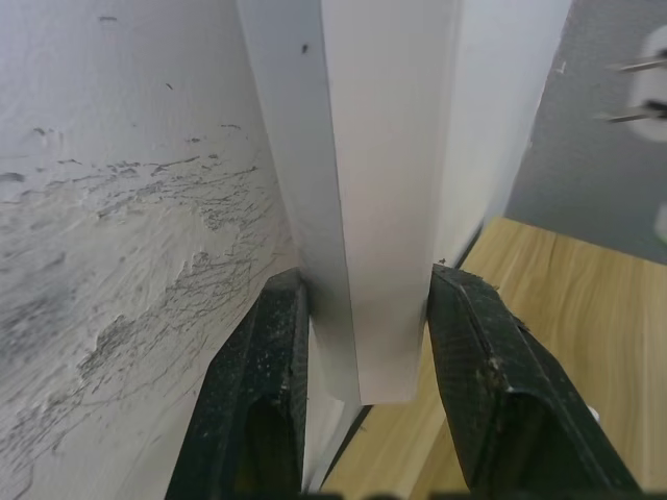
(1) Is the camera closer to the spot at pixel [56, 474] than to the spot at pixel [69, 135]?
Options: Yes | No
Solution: No
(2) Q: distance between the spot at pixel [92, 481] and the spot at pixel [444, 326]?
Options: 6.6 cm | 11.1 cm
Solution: 11.1 cm
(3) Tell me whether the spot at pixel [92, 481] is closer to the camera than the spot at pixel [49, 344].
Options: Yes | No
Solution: No
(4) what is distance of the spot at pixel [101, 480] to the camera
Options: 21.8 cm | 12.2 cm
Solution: 12.2 cm
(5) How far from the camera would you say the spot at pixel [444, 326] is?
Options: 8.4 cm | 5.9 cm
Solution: 8.4 cm
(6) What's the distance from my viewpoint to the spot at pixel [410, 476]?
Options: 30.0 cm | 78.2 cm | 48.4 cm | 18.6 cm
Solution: 30.0 cm
